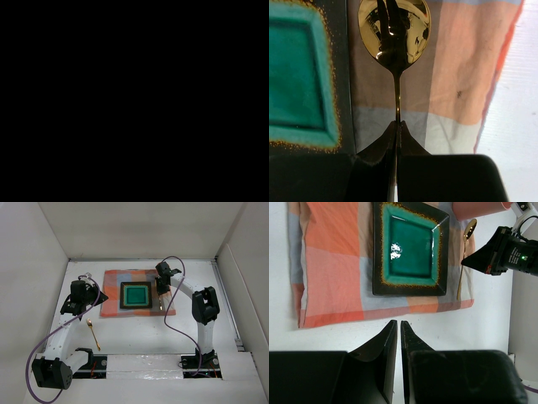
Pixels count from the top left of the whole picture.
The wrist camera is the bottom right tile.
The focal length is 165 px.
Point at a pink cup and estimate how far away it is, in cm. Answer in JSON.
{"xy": [477, 209], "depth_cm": 40.3}
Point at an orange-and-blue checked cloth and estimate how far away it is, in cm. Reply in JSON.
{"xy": [332, 265], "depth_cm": 27.5}
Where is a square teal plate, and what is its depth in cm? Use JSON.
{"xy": [411, 248], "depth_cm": 36.8}
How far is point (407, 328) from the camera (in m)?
0.122
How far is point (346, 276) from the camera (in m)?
0.292
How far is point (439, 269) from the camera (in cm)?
41.6
